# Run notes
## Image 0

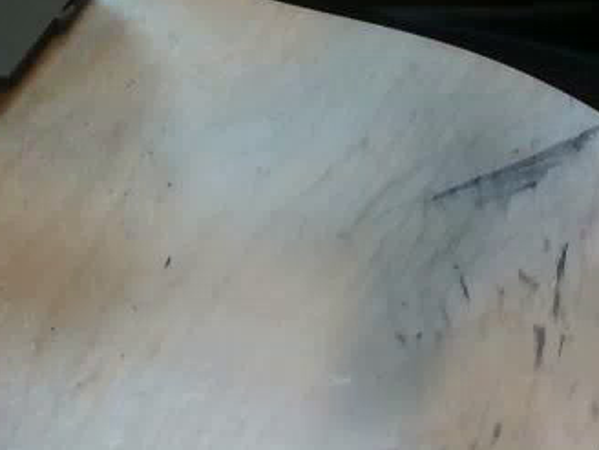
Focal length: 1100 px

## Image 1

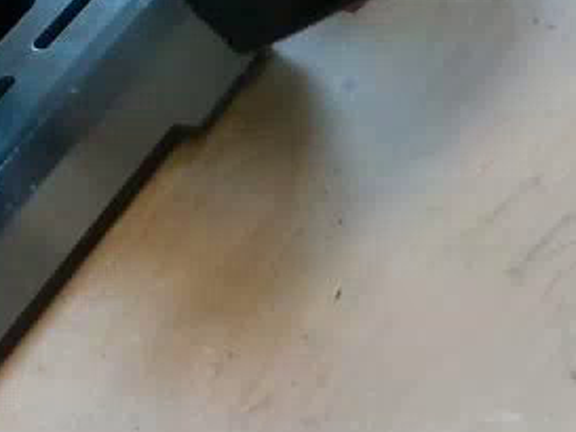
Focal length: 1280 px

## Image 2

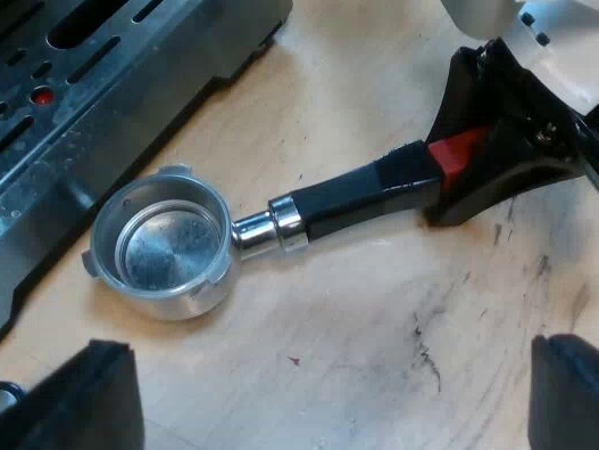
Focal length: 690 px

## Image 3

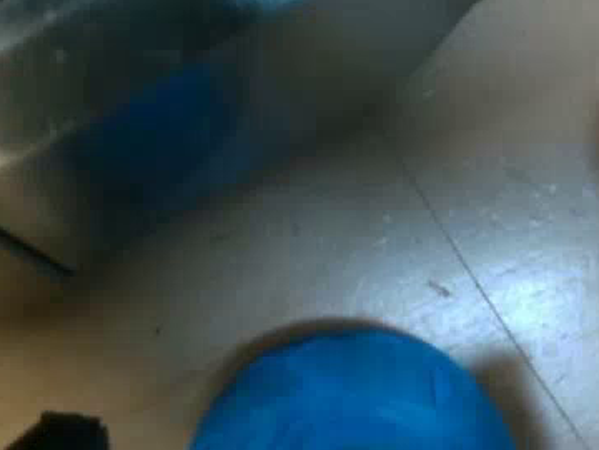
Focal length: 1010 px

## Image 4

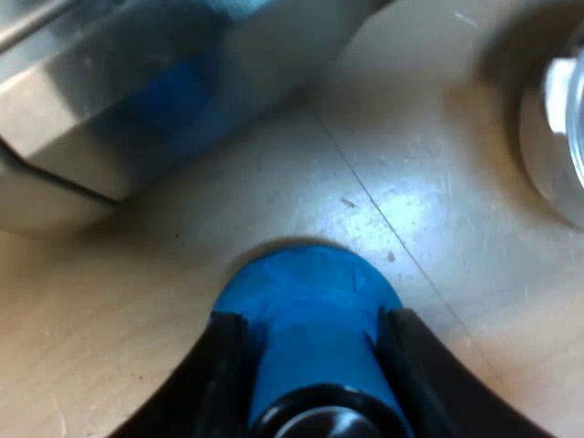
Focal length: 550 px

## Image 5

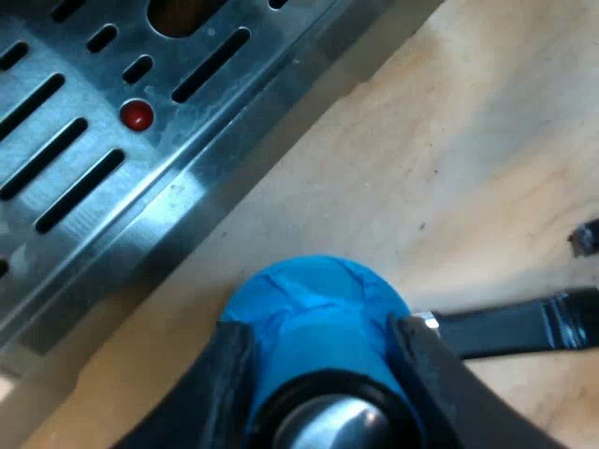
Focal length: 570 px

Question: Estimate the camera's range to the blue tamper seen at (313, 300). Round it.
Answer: 5 inches

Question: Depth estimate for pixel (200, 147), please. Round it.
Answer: 7 inches

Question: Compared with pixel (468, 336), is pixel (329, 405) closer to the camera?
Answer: yep

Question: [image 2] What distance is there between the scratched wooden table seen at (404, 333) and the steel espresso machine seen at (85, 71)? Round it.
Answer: 8 inches

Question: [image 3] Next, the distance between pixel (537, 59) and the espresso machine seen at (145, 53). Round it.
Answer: 3 inches

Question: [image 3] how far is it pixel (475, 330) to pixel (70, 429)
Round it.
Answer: 3 inches

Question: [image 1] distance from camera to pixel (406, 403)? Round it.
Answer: 14 inches

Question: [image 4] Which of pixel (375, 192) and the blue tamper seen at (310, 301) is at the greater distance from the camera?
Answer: pixel (375, 192)

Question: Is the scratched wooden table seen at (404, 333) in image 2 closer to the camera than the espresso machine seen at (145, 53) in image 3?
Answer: nope

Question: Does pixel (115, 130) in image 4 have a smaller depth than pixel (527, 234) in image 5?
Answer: yep

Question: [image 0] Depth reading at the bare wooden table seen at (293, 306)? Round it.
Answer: 12 inches

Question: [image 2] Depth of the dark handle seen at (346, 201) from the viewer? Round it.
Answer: 12 inches

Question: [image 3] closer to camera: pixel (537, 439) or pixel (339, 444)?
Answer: pixel (339, 444)

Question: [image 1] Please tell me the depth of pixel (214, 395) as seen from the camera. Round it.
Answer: 14 inches

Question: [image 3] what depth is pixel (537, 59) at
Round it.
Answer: 6 inches

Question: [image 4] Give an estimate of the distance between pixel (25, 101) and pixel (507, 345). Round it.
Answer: 5 inches

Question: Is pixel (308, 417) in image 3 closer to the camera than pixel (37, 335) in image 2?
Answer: yep

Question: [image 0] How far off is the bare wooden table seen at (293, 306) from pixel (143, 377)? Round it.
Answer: 2 inches

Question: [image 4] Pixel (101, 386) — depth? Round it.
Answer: 6 inches

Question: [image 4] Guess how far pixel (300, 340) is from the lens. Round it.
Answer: 4 inches

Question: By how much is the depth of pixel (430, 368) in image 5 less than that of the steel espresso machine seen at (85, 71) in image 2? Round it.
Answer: 9 inches

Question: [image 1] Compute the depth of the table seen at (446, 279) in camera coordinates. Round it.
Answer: 15 inches

